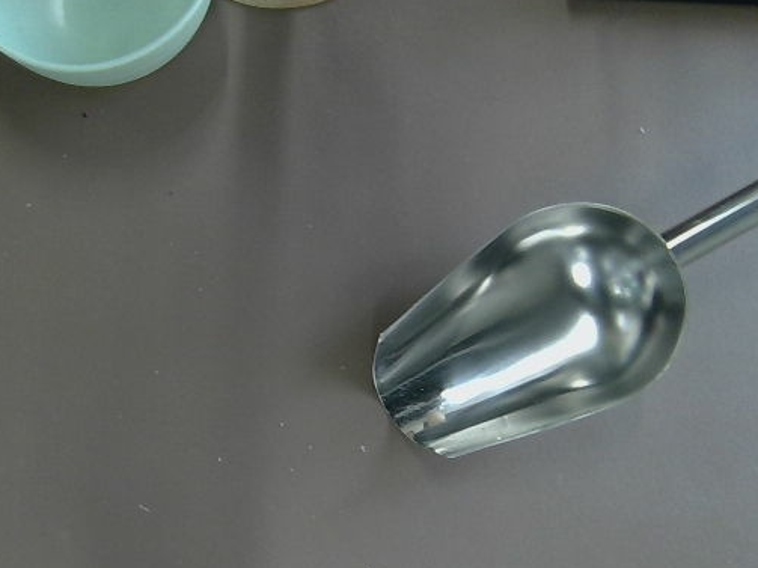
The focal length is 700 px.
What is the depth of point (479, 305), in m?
0.33
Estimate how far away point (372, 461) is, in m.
0.36
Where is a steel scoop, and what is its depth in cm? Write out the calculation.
Location: (561, 317)
Edges: (542, 210), (609, 405)
Size in the image = √((609 − 542)² + (405 − 210)²) = 206 px
Actual size ≈ 9.7 cm
Distance from the camera = focal length × actual size / size in the image = 700 × 9.7 / 206 = 33.0 cm
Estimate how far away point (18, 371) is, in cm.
37.0
